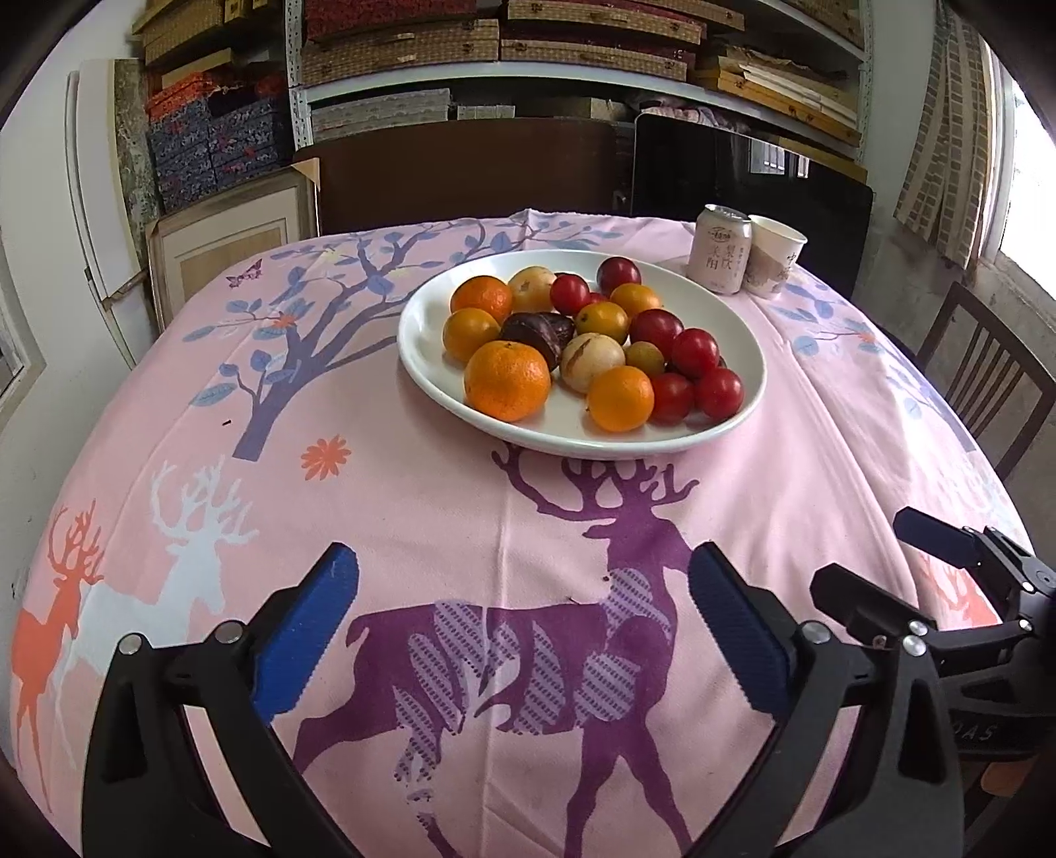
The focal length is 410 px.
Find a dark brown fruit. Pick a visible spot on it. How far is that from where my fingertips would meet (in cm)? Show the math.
Where the fingertips would meet: at (521, 540), depth: about 13.1 cm
Dark brown fruit: at (529, 329), depth: about 23.0 cm
Ahead = object depth - fingertip depth = 23.0 - 13.1 = 9.9 cm
Right of the fingertips: about 0.5 cm
Down from the fingertips: about -9.6 cm
Total distance = sqrt(ahead^2 + right^2 + down^2) = sqrt(9.9^2 + 0.5^2 + (-9.6)^2) = 13.8 cm
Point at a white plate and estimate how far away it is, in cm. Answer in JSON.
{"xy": [698, 308], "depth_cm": 30.7}
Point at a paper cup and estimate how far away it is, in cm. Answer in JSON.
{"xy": [775, 242], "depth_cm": 33.2}
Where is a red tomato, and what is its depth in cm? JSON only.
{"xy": [720, 391], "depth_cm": 20.1}
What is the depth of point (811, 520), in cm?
18.9
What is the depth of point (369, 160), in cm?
84.6
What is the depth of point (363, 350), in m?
0.288
